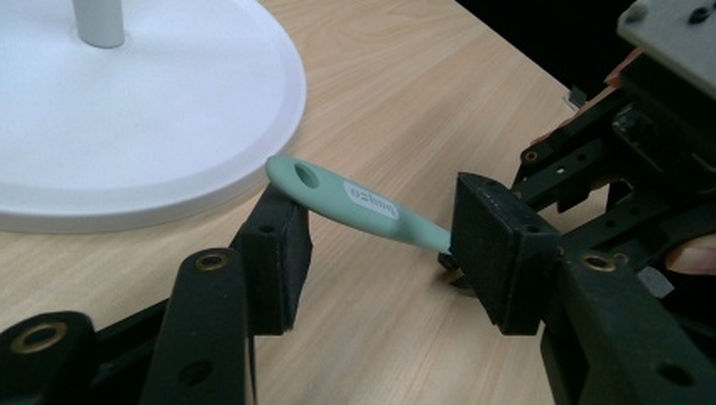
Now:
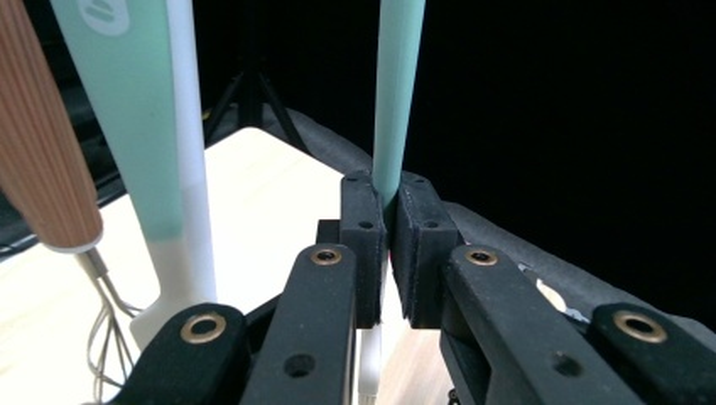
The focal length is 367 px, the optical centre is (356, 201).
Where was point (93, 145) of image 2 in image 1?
out of view
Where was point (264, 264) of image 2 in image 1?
out of view
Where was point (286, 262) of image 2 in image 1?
out of view
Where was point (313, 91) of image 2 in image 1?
out of view
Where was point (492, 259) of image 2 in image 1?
on the gripper
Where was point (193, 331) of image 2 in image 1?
on the gripper
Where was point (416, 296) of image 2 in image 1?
on the gripper
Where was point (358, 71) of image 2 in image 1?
out of view
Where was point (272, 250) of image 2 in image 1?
out of view
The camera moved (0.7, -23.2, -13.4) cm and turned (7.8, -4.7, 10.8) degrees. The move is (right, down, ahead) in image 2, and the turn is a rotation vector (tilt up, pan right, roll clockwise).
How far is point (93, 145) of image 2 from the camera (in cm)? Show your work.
Same point in image 1: out of view, so can't triangulate
Depth by eye ≈ 140.3 cm
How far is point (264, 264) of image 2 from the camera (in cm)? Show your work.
Same point in image 1: out of view, so can't triangulate
Depth by eye ≈ 47.1 cm
